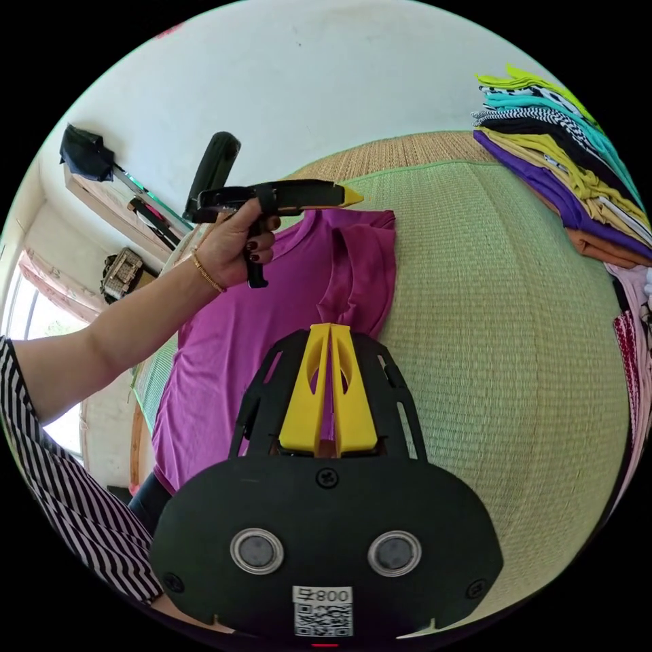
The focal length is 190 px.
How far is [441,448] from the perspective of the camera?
13.6 centimetres

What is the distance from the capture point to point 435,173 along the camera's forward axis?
26.9 cm

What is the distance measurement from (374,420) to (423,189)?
0.39 metres

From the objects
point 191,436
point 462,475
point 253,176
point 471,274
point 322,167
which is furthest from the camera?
point 253,176

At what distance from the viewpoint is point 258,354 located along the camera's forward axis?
295 millimetres

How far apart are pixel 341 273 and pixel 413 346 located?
0.14 metres

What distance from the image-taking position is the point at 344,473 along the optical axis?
45 mm

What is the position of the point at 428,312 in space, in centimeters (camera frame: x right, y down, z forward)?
(11.1, -2.0, 19.4)

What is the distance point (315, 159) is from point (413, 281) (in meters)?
0.72

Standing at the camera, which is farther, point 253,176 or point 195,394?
point 253,176

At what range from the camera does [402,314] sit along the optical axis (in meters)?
0.21

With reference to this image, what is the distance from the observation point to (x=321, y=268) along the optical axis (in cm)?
30.6

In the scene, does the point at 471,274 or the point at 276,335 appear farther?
the point at 276,335

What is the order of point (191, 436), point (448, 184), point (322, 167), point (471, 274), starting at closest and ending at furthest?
1. point (471, 274)
2. point (448, 184)
3. point (191, 436)
4. point (322, 167)

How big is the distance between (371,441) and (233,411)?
11.33 inches

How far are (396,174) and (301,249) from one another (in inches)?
10.83

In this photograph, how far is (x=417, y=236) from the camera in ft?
0.78

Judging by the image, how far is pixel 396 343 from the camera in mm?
200

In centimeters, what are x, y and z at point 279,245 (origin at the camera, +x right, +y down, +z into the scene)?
(-11.3, -19.4, 40.1)

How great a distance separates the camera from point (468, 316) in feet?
0.55

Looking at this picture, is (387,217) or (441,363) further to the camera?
(387,217)

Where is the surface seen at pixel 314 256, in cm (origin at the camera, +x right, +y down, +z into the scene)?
(-2.5, -13.4, 32.8)

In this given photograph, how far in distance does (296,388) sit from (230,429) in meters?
0.27
